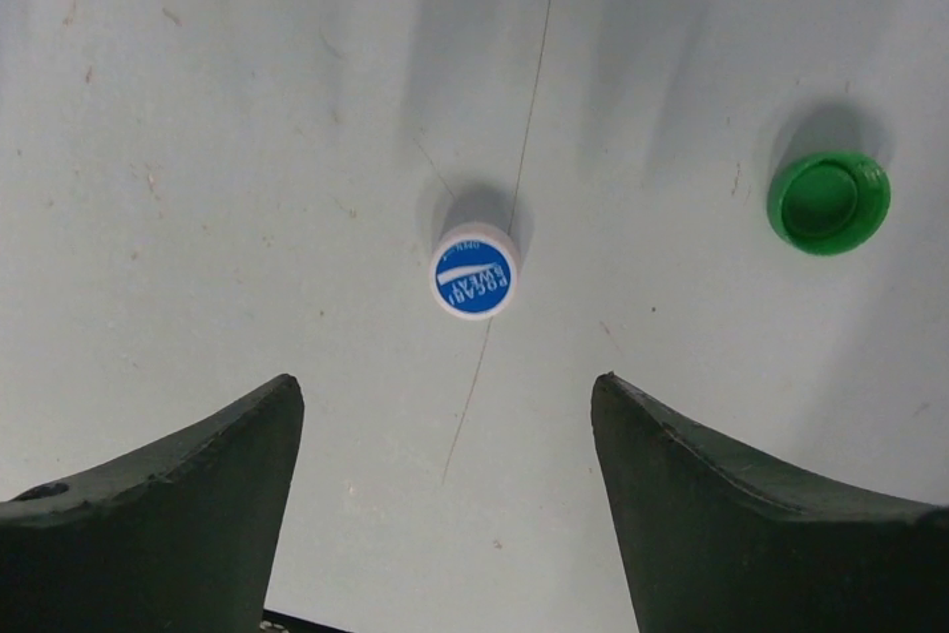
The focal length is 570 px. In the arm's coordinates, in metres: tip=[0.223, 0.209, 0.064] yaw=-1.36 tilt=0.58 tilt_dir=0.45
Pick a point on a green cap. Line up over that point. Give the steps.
Green cap: pixel (828, 196)
Spot straight below the gripper: (471, 317)
Error right in the image ≈ 0.110 m
Error up in the image ≈ 0.044 m
Image right, in the arm's axes = (cos(yaw), sin(yaw)) = (cos(-1.36), sin(-1.36)) = (0.209, -0.978)
Image up, in the arm's axes = (-sin(yaw), cos(yaw)) = (0.978, 0.209)
Move = error right × image right + error up × image up = 0.110 × (0.209, -0.978) + 0.044 × (0.978, 0.209) = (0.066, -0.098) m
Target = tip + move = (0.223, 0.209) + (0.066, -0.098) = (0.289, 0.111) m
Distance to move = √(0.066² + (-0.098)²) = 0.118 m
Already lined up (within 0.02 m)? 0.118 ≥ 0.02, so no
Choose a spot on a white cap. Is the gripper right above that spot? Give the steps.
White cap: pixel (476, 262)
Spot straight below the gripper: (471, 317)
Error right in the image ≈ 0.003 m
Error up in the image ≈ 0.024 m
Image right, in the arm's axes = (cos(yaw), sin(yaw)) = (cos(-1.36), sin(-1.36)) = (0.209, -0.978)
Image up, in the arm's axes = (-sin(yaw), cos(yaw)) = (0.978, 0.209)
Move = error right × image right + error up × image up = 0.003 × (0.209, -0.978) + 0.024 × (0.978, 0.209) = (0.024, 0.002) m
Target = tip + move = (0.223, 0.209) + (0.024, 0.002) = (0.247, 0.211) m
Distance to move = √(0.024² + 0.002²) = 0.024 m
Lined up (within 0.02 m)? 0.024 ≥ 0.02, so no
